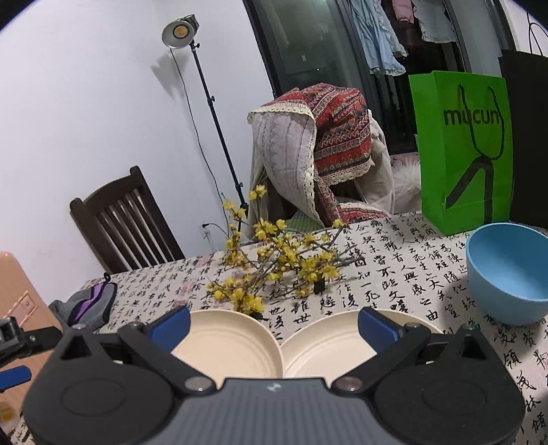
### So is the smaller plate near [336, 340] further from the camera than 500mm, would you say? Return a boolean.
false

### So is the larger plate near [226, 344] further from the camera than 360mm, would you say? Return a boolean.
false

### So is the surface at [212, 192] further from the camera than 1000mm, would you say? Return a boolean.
true

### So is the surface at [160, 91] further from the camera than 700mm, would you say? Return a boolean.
true

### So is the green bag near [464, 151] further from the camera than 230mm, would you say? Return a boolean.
true

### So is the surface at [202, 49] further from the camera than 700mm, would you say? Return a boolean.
true

